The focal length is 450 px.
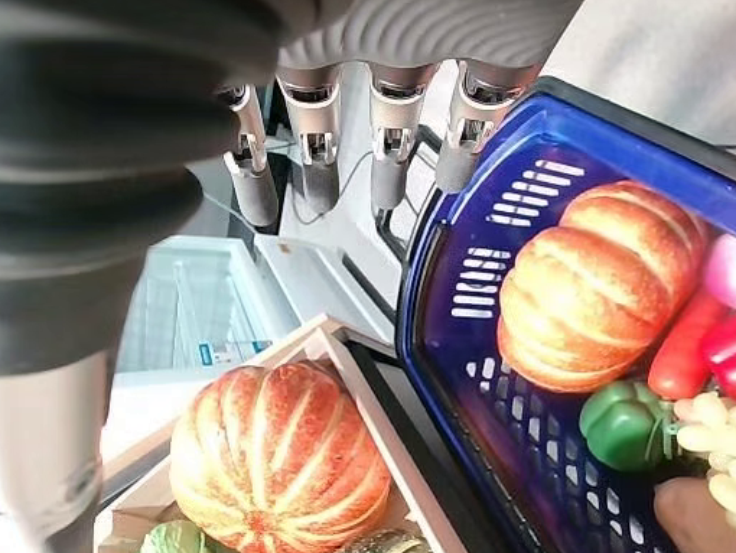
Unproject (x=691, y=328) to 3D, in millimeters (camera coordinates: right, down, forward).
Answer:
(297, 49, 426)

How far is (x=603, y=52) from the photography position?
28.74 inches

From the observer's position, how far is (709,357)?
0.396m

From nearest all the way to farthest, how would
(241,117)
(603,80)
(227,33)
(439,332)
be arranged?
1. (227,33)
2. (241,117)
3. (439,332)
4. (603,80)

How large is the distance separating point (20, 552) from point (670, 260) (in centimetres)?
47.2

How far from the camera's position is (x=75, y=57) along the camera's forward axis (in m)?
0.046

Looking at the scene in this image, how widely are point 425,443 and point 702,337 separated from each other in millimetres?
268

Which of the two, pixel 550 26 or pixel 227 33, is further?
pixel 550 26

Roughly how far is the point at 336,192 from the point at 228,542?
0.399m

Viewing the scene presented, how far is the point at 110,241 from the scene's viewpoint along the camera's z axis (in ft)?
0.191

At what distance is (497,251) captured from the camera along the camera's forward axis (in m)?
0.547

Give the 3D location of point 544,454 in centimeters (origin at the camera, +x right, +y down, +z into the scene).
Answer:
(18.1, 18.2, 45.8)

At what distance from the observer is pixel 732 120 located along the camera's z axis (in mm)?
593

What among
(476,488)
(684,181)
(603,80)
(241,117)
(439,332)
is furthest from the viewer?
(603,80)

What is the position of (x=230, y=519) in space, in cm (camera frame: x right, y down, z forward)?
(-12.7, 22.5, 40.6)

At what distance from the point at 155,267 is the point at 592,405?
3.430ft

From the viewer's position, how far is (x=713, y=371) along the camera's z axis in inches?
15.31

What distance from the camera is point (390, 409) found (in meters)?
0.462

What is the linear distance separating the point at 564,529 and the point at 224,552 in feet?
1.067

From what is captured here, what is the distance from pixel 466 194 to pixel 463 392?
212mm

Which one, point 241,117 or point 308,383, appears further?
point 308,383

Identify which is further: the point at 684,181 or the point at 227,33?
the point at 684,181

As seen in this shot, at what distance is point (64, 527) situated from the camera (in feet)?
0.243
